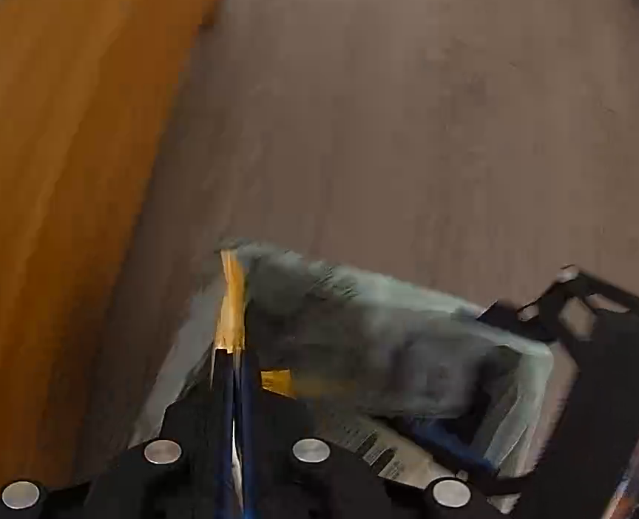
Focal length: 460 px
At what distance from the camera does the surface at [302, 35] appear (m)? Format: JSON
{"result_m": 0.581}

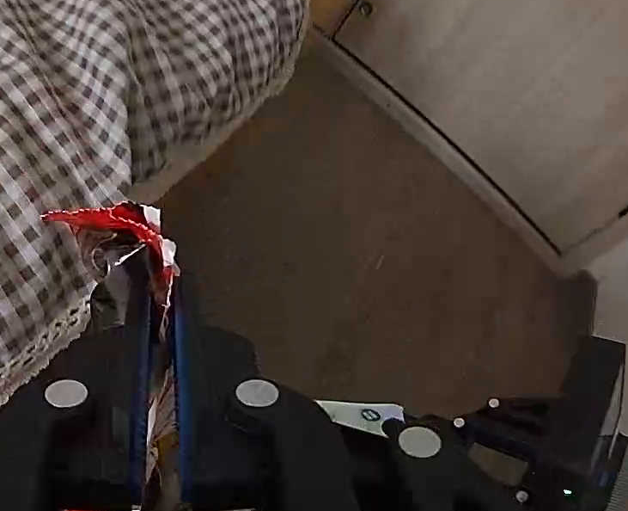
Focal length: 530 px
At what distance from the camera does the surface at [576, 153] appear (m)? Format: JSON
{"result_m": 1.099}

